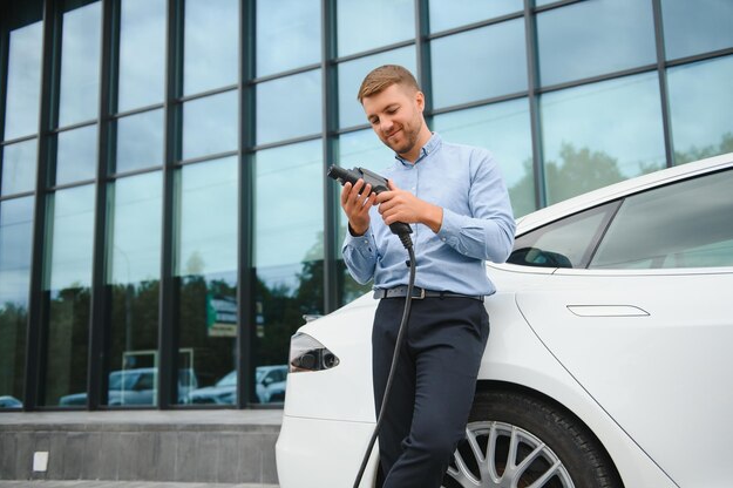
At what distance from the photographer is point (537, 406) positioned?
2191 millimetres

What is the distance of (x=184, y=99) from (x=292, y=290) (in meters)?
3.42

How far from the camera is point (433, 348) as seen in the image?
201cm

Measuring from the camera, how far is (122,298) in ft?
34.7

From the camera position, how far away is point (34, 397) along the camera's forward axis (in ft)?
36.0

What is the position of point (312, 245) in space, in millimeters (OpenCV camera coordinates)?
(-686, 22, 9273)

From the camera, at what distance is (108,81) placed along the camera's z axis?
11.3 m

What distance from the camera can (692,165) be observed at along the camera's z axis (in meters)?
2.45

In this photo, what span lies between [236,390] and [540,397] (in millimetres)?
7515

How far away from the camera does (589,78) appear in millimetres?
7917

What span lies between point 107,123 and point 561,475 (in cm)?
1038

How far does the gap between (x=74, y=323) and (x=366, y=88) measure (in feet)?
32.6

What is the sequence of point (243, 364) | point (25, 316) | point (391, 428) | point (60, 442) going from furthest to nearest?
point (25, 316)
point (243, 364)
point (60, 442)
point (391, 428)

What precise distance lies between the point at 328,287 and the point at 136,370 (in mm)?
3301

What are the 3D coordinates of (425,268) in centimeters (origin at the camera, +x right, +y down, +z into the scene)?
(17, 7, 211)

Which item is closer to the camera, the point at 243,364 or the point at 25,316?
the point at 243,364

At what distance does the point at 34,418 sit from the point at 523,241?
26.0 feet

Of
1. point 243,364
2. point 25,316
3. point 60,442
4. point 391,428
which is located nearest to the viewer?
point 391,428

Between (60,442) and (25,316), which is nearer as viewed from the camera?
(60,442)

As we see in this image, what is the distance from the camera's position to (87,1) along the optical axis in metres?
11.7

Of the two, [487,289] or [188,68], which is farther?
[188,68]

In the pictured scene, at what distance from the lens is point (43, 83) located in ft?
38.1

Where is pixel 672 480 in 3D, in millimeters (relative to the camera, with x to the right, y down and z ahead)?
(847, 654, 2018)
